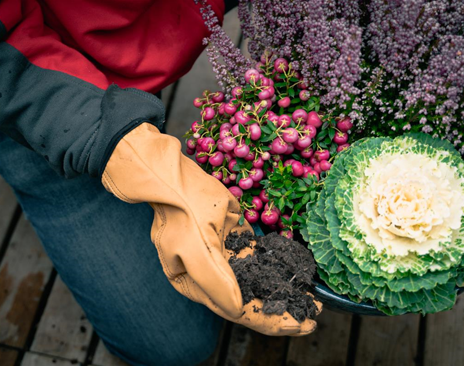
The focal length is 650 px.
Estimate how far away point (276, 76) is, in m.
0.62
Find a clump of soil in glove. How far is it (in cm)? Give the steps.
Position in the image: (274, 273)
Endpoints: (231, 233), (315, 312)
Apparent size = √((315 - 231)² + (312 - 233)²) = 115 px
Physical size ≈ 10.1 cm
Depth = focal length × physical size / apparent size = 650 × 10.1 / 115 = 57.1 cm
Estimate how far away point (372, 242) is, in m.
0.55
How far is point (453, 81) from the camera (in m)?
0.53
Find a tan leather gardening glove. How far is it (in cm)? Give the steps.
Position in the image: (188, 224)
Endpoints: (126, 134), (265, 333)
Apparent size = √((265 - 126)² + (333 - 134)²) = 243 px
Physical size ≈ 21.1 cm
Depth = focal length × physical size / apparent size = 650 × 21.1 / 243 = 56.4 cm
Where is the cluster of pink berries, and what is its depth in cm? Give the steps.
Position in the image: (264, 138)
Endpoints: (246, 218), (283, 59)
Apparent size = √((283 - 246)² + (218 - 59)²) = 163 px
Physical size ≈ 15.3 cm
Depth = focal length × physical size / apparent size = 650 × 15.3 / 163 = 61.0 cm
